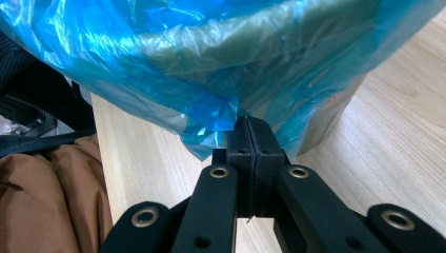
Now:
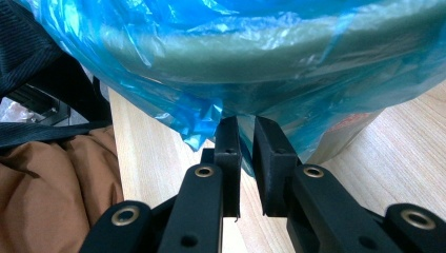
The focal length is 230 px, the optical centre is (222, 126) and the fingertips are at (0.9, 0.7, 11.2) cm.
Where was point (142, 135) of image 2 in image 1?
[126, 141]
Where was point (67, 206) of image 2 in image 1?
[52, 216]
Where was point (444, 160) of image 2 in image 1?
[411, 150]
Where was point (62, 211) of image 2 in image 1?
[47, 222]
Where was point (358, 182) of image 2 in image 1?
[334, 176]
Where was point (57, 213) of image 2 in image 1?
[41, 224]
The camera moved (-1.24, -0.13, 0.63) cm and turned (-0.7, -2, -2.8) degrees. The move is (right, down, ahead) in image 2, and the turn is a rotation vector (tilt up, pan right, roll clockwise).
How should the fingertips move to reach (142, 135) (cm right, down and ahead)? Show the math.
Match in image 1: (126, 141)
Lens distortion: small
Corrected for the turn = (126, 141) rotated by (0.7, 2, 2.8) degrees = (135, 134)
Shift in x = 135 - 142 = -7 px, too small to triangulate
Depth ≈ 30.3 cm
Right of the camera = (x - centre x) · depth / focal length = (142 - 222) · 30.3 / 230 = -10.5 cm
Down from the camera = (y - centre y) · depth / focal length = (135 - 126) · 30.3 / 230 = 1.2 cm
From the fingertips = (right, down, depth) - fingertips = (-10.5, 1.2, 30.3) - (0.9, 0.7, 11.2) = (-11.4, 0.5, 19.1) cm
If I closed now, would that point be between the fingertips? no
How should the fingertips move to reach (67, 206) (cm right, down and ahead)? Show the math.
Match in image 1: (52, 216)
Lens distortion: small
Corrected for the turn = (52, 216) rotated by (0.7, 2, 2.8) degrees = (61, 203)
Shift in x = 61 - 67 = -6 px, too small to triangulate
Depth ≈ 26.6 cm
Right of the camera ≈ -18.1 cm
Down from the camera ≈ 9.3 cm
From the fingertips = (right, down, depth) - fingertips = (-18.1, 9.3, 26.6) - (0.9, 0.7, 11.2) = (-19.0, 8.6, 15.4) cm
If I closed now, would that point be between the fingertips? no
